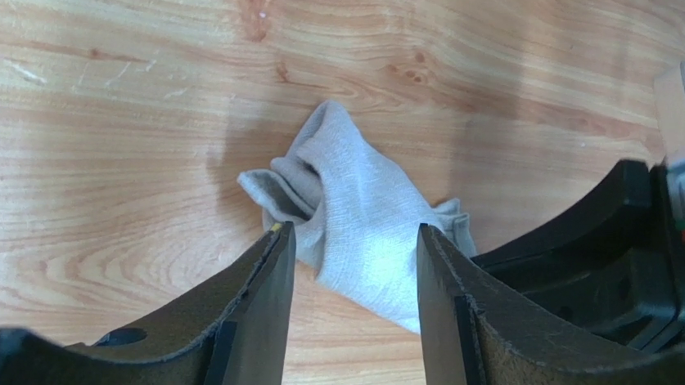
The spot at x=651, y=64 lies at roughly 377 millimeters from the camera.
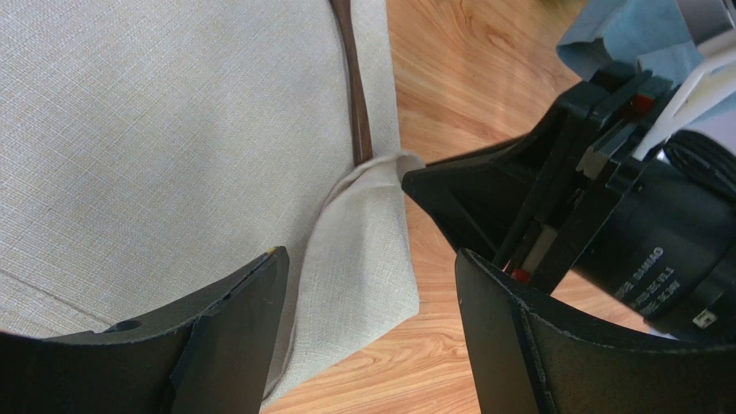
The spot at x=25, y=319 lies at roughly 139 millimeters from the camera.
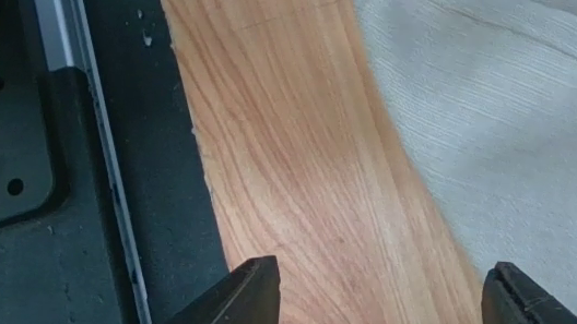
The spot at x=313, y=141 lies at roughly 248 millimeters from the camera.
